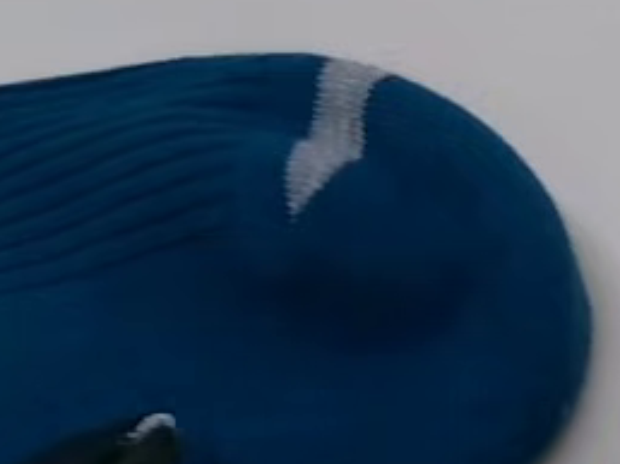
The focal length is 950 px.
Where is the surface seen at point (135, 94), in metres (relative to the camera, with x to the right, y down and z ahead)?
(-0.024, -0.018, 0.133)

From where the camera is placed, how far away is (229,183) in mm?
119

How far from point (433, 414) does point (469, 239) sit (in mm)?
21

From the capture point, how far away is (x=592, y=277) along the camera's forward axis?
0.113 m

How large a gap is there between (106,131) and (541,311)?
2.46 inches

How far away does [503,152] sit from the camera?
11.5cm

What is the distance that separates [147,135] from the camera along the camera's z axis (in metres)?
0.127

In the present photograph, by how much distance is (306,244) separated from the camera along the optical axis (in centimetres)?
11.3

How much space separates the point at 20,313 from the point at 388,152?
0.165 feet

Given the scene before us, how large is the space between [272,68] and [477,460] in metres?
0.060

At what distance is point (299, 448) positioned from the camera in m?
0.104

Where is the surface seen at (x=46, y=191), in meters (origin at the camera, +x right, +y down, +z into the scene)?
(-0.035, -0.005, 0.128)

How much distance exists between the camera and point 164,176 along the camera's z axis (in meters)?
0.122

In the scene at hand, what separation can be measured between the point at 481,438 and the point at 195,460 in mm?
33

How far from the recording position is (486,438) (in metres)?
0.099

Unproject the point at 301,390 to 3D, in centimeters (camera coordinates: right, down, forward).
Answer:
(-0.1, 1.8, 10.7)

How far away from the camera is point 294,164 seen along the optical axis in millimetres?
119
